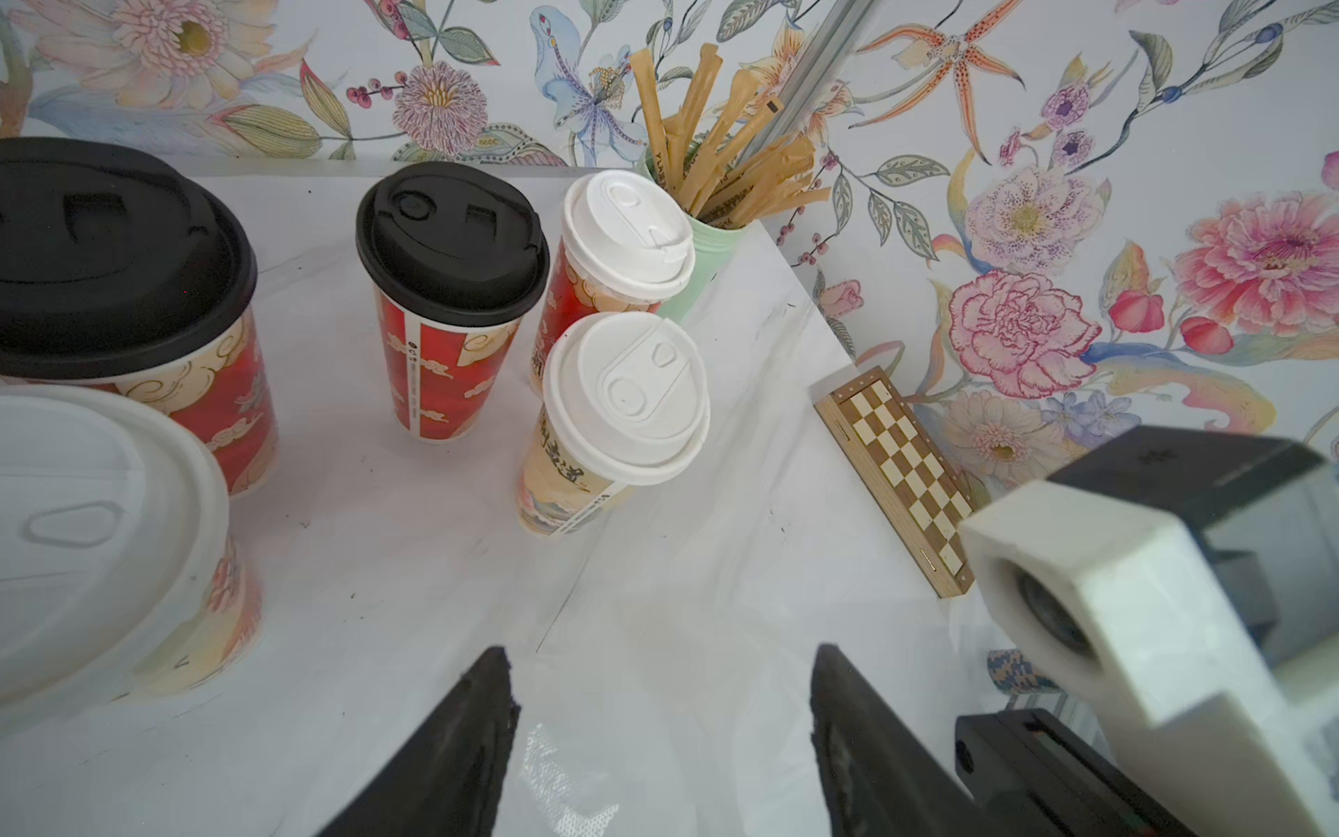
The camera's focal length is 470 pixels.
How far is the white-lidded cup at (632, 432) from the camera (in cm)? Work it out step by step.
True span ≈ 7.9 cm
Endpoints: (542, 410), (700, 449)
Apparent span = √((700 − 542)² + (449 − 410)²) = 163 px
Depth = focal length × true span ÷ apparent span = 470 × 7.9 ÷ 163 = 22.8 cm
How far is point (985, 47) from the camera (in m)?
0.52
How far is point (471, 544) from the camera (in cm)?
33.0
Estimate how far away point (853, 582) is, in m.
0.47
